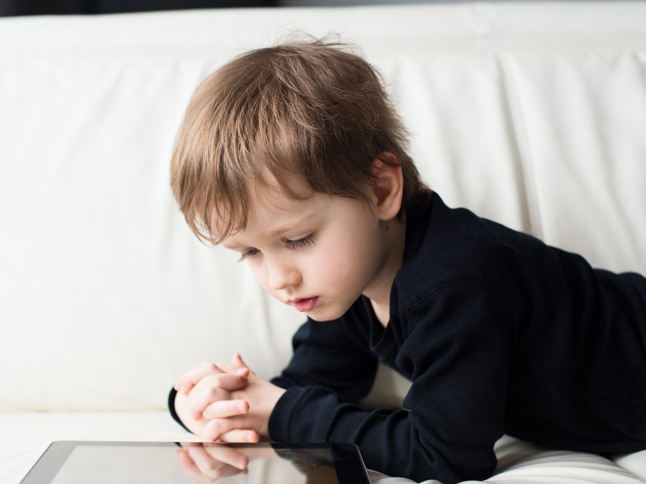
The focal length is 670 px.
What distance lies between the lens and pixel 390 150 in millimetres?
741

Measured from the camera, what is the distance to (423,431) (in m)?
0.66

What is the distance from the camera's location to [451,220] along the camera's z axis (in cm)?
74

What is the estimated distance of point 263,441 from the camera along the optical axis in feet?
2.42

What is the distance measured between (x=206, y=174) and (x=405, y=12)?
540mm

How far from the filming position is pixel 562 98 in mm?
976

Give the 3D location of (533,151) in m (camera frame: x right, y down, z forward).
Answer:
(0.29, -0.13, 0.95)

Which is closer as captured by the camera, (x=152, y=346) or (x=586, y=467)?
(x=586, y=467)

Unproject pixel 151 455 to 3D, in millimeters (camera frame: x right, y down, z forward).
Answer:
(-162, 202, 627)

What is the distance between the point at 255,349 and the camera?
2.95ft

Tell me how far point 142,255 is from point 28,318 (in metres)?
0.17

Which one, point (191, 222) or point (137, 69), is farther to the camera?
point (137, 69)

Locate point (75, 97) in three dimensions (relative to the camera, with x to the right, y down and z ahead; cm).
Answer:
(-35, -21, 94)

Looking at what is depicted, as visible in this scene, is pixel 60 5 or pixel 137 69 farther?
pixel 60 5

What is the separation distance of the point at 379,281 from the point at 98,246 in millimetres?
374

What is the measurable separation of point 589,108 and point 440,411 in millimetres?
544

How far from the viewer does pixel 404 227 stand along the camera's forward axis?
0.79 meters

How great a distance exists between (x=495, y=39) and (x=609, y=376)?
20.7 inches

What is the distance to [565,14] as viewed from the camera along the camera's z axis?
1.04 m

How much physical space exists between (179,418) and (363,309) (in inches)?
10.3

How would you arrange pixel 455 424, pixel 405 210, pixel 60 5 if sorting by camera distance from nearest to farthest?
1. pixel 455 424
2. pixel 405 210
3. pixel 60 5

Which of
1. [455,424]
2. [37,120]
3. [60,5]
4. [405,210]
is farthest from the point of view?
[60,5]

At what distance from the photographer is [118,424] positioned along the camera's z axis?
2.71ft
